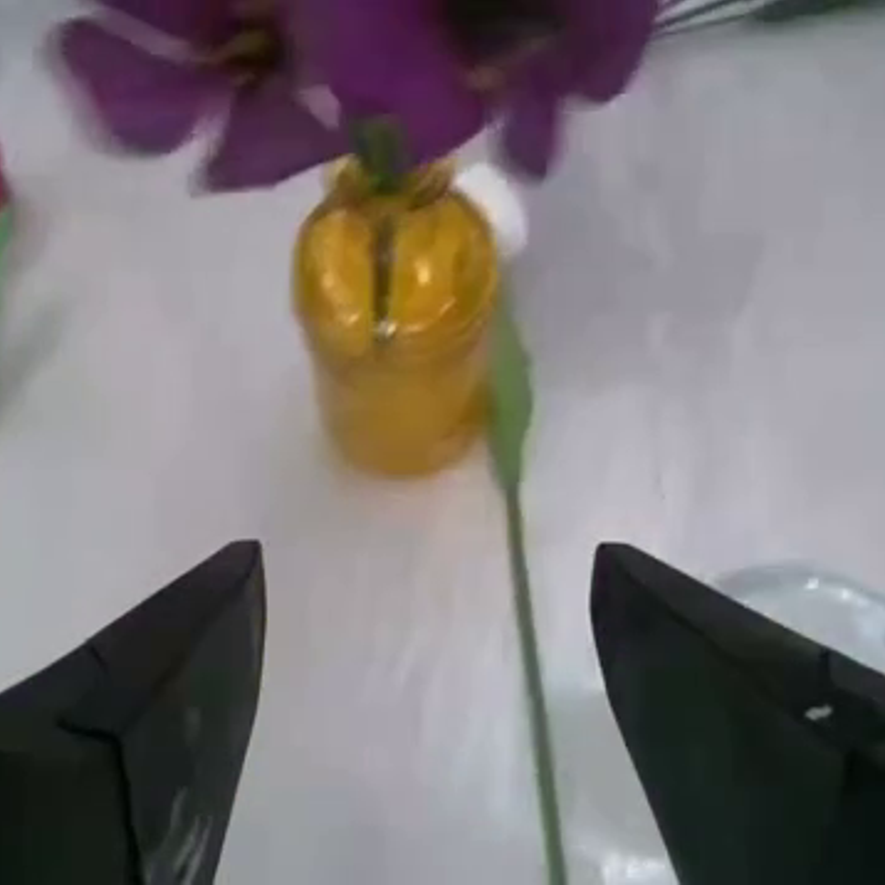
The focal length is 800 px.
Straight-line range from the fingertips to the yellow vase: 0.132 m.
